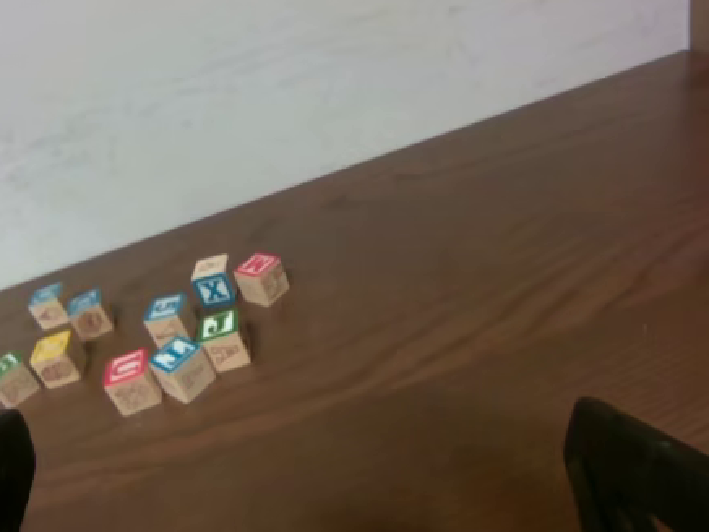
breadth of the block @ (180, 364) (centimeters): 3.8
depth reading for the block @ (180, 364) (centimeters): 35.3
